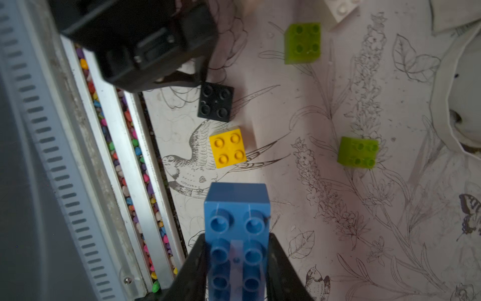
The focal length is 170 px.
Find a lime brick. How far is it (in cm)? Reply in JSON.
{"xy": [358, 151], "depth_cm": 18.7}
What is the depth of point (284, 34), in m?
0.186
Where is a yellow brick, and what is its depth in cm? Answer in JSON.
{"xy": [226, 142], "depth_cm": 16.7}
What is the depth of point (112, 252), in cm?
22.2
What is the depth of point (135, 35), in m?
0.087
